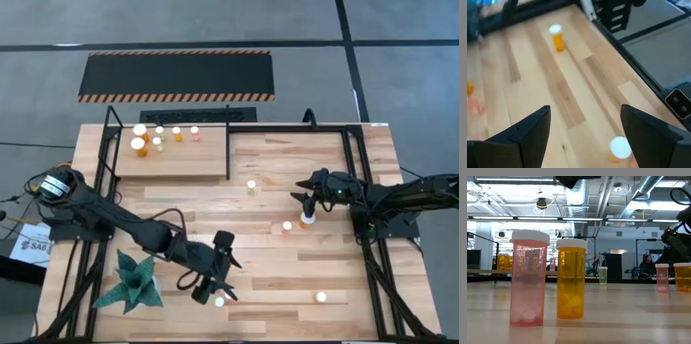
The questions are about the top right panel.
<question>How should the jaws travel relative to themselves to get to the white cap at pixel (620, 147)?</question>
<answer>0.052m right / 0.083m down / 0.056m forward.</answer>
